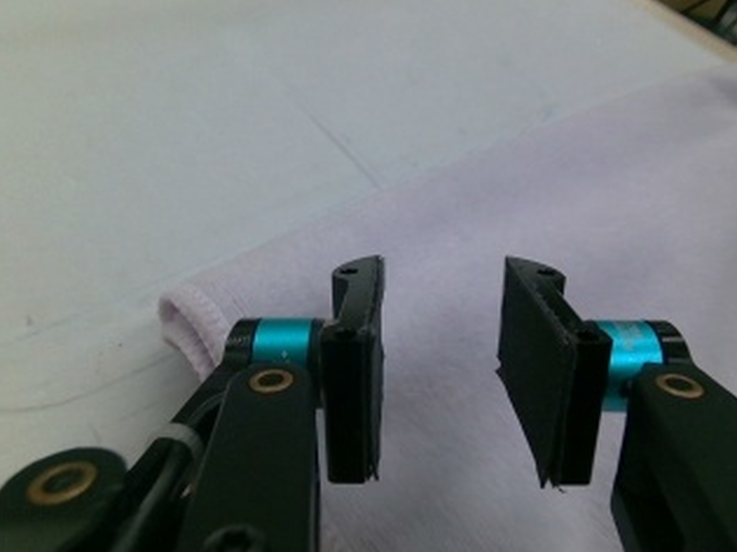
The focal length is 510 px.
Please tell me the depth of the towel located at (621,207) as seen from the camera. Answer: About 203 millimeters.
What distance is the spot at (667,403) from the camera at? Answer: About 65 millimeters.
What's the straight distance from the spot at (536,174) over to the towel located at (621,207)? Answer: About 37 millimeters.
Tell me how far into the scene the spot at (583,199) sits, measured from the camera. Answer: About 201 millimeters.
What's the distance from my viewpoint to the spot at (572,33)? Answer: About 330 millimeters.
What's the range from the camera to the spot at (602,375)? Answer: About 73 millimeters.
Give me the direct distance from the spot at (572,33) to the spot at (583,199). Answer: About 190 millimeters.
